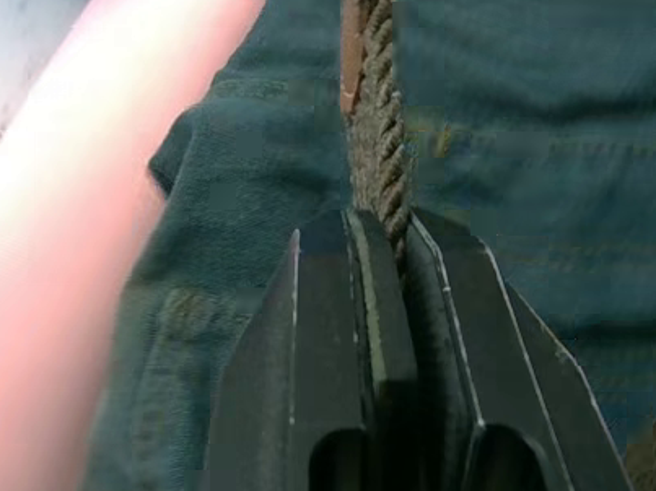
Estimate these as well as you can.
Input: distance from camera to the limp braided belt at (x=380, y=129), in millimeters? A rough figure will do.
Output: 88 millimeters
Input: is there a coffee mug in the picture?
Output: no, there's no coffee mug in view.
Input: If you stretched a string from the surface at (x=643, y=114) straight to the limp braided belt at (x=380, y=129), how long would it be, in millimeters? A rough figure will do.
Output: 126 millimeters
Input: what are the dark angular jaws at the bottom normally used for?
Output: gripping and picking things up
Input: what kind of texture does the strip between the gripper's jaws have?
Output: a braided, rope-like weave
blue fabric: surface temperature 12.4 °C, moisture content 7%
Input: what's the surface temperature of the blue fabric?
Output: 12.4 °C
